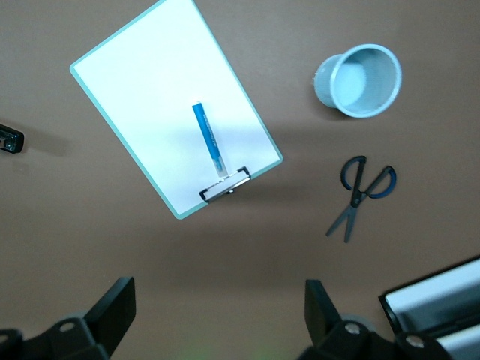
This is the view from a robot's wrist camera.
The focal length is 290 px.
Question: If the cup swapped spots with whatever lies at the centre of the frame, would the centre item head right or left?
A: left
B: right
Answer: B: right

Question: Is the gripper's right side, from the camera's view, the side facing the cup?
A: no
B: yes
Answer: B: yes

